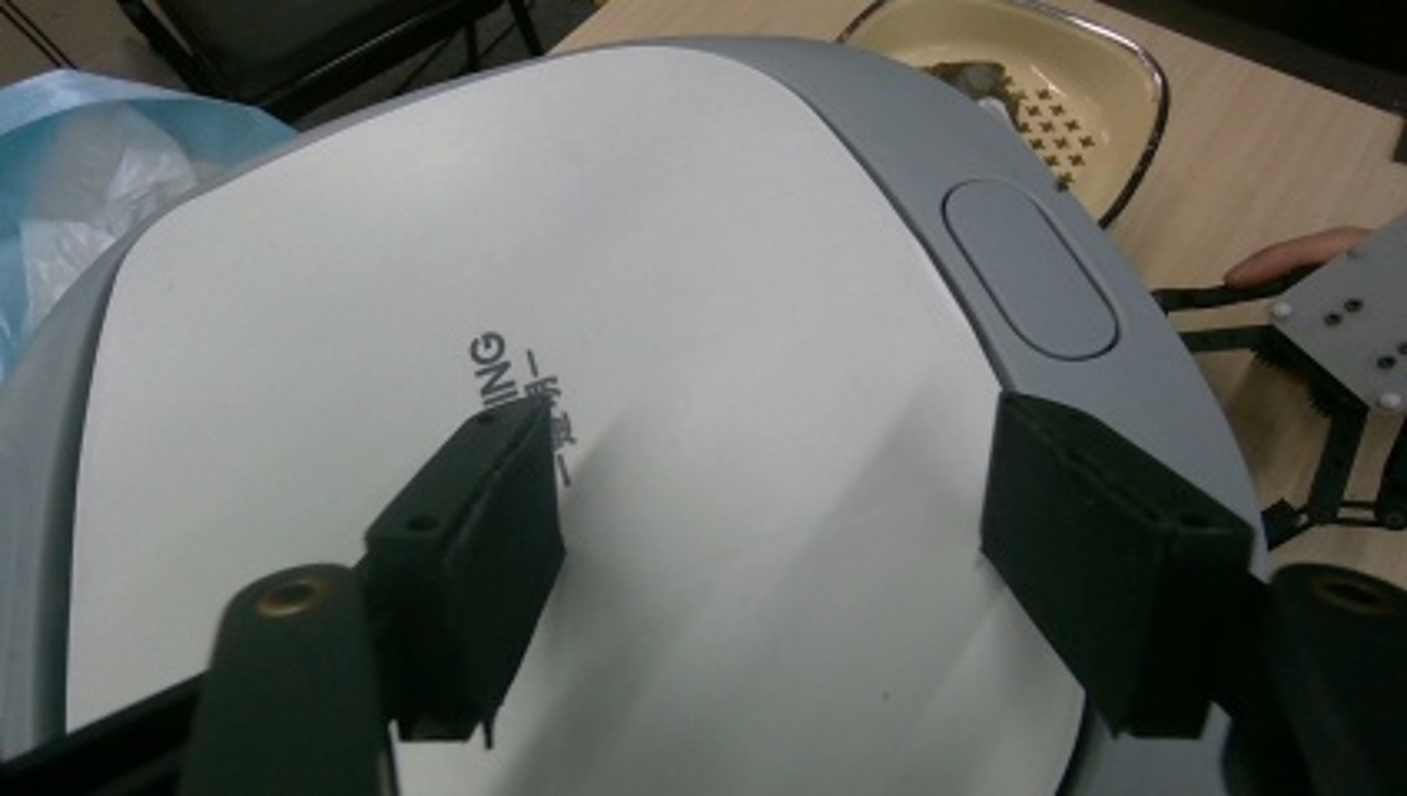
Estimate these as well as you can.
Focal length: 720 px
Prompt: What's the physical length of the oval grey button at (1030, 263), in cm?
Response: Roughly 3.9 centimeters.

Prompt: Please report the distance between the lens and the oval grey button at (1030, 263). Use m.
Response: Roughly 0.129 meters.

